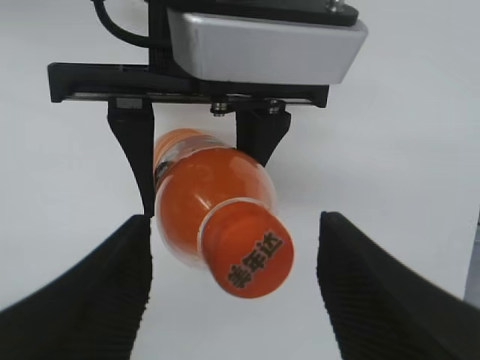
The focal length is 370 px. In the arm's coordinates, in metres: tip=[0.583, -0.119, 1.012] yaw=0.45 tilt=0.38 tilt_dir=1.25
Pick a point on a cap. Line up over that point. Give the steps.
Cap: pixel (247, 245)
Spot straight below the gripper: (236, 241)
Offset right in the picture: about 0.004 m
Offset up in the picture: about -0.002 m
Picture right, in the arm's axes = (cos(yaw), sin(yaw)) = (cos(0.45), sin(0.45)) = (0.900, 0.435)
Picture up, in the arm's axes = (-sin(yaw), cos(yaw)) = (-0.435, 0.900)
Move = offset right * picture right + offset up * picture up = 0.004 * (0.900, 0.435) + (-0.002) * (-0.435, 0.900) = (0.004, 0.000) m
New position = tip + move = (0.583, -0.119) + (0.004, 0.000) = (0.587, -0.119) m
Length of the move = sqrt(0.004^2 + 0.000^2) = 0.004 m
Lined up before moving (within 0.02 m)? 0.004 < 0.02, so yes
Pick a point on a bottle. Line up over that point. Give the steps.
Bottle: pixel (217, 221)
Spot straight below the gripper: (236, 241)
Offset right in the picture: about -0.004 m
Offset up in the picture: about 0.005 m
Picture right, in the arm's axes = (cos(yaw), sin(yaw)) = (cos(0.45), sin(0.45)) = (0.900, 0.435)
Picture up, in the arm's axes = (-sin(yaw), cos(yaw)) = (-0.435, 0.900)
Move = offset right * picture right + offset up * picture up = -0.004 * (0.900, 0.435) + 0.005 * (-0.435, 0.900) = (-0.006, 0.003) m
New position = tip + move = (0.583, -0.119) + (-0.006, 0.003) = (0.577, -0.116) m
Length of the move = sqrt((-0.006)^2 + 0.003^2) = 0.007 m
Lined up before moving (within 0.02 m)? 0.007 < 0.02, so yes
